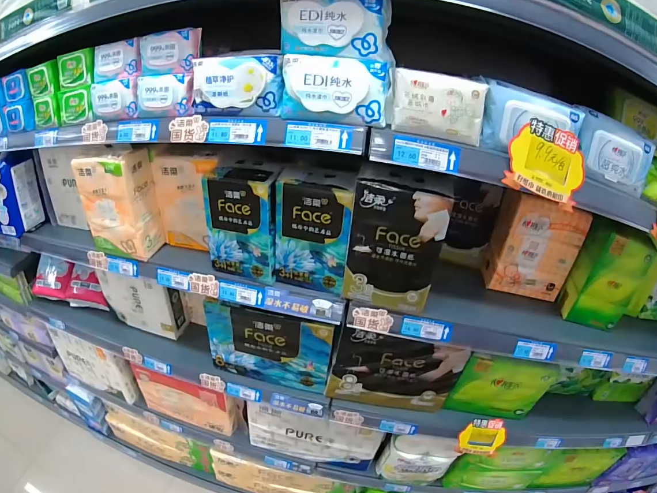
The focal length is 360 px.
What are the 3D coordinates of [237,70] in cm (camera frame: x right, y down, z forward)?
(-13.4, -28.1, 50.1)

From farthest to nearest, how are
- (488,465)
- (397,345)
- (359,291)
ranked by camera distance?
(488,465)
(397,345)
(359,291)

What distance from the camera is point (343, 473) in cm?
113.0

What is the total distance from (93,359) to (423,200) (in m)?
1.25

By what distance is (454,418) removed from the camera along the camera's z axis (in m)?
0.86

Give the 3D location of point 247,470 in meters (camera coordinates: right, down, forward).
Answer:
(-0.299, 0.908, 1.205)

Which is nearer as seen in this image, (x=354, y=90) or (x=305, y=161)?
(x=354, y=90)

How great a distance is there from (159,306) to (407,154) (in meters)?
0.80

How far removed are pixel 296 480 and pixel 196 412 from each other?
493mm

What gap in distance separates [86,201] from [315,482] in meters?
1.25

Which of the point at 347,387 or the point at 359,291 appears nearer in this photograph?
the point at 359,291

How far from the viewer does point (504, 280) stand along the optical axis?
746 millimetres

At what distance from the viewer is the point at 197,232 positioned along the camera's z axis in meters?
0.78

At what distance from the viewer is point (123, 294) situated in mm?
940

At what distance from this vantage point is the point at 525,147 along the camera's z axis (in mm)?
462

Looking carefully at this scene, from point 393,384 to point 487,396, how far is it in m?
0.28

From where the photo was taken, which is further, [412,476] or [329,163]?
[412,476]

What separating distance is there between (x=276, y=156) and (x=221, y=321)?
41.9 cm

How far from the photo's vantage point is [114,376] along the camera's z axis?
1080mm

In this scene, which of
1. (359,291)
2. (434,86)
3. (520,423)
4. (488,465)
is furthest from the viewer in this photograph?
(488,465)

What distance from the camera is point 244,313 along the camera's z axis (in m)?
0.80

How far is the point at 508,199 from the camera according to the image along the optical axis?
0.71m

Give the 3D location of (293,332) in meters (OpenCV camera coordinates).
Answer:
(-0.079, 0.197, 0.799)
